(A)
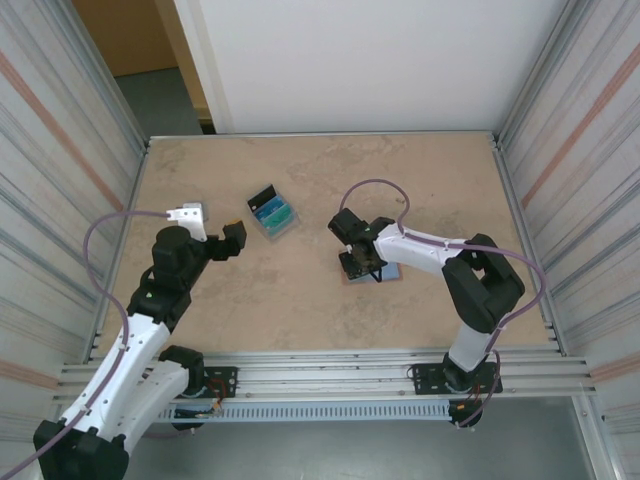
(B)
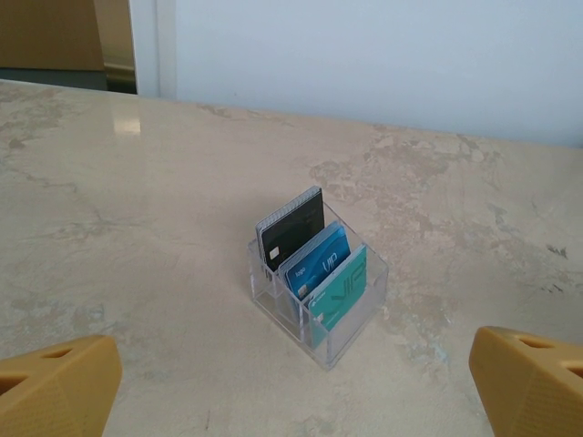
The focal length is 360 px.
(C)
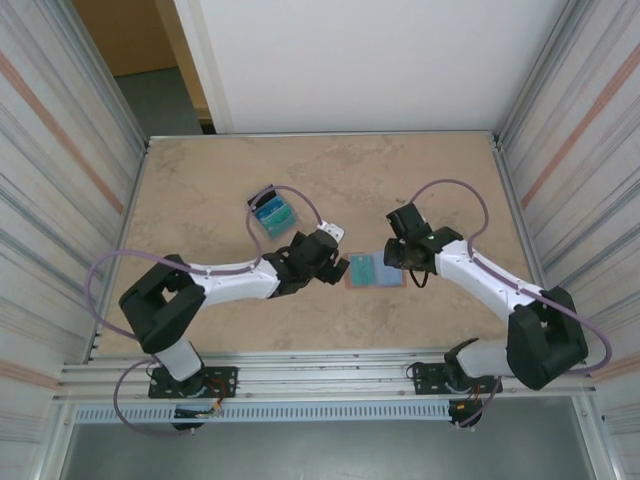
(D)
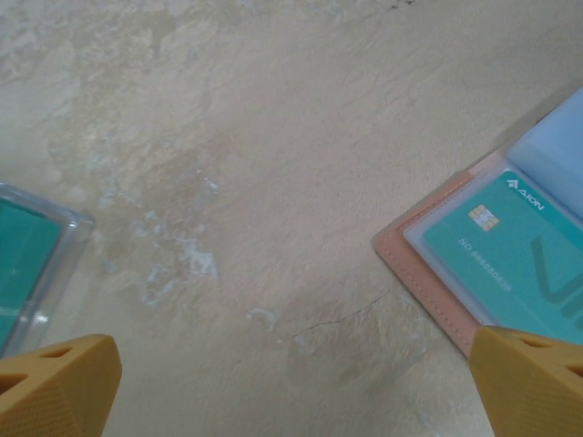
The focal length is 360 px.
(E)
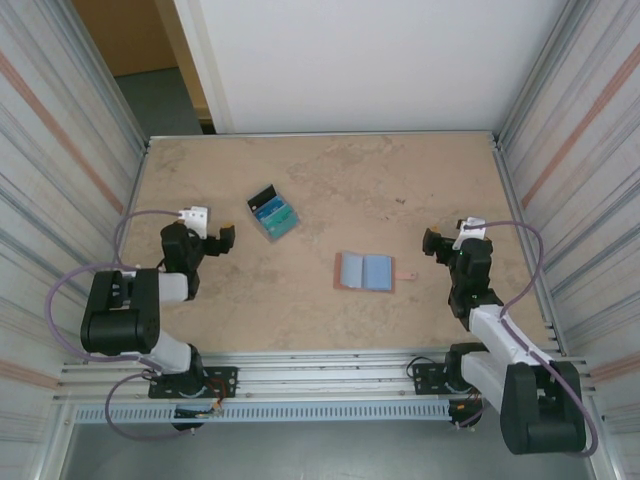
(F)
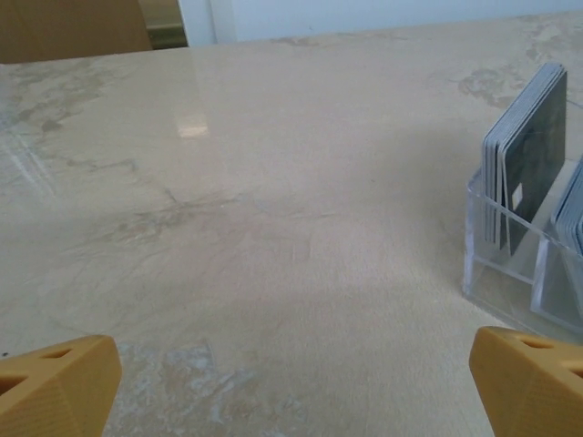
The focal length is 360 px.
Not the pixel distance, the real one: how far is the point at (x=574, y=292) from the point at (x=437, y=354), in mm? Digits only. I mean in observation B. 239
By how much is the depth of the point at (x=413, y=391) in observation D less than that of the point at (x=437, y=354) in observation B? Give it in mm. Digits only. 201
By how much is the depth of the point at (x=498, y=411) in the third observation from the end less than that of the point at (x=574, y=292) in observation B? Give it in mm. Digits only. 361
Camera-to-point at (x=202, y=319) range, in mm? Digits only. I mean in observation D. 171
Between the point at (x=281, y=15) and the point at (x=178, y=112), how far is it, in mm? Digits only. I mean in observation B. 215
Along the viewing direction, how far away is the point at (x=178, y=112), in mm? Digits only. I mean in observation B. 523
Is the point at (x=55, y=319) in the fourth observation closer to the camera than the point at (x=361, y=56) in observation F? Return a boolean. True
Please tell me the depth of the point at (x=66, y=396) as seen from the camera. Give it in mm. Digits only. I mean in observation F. 75
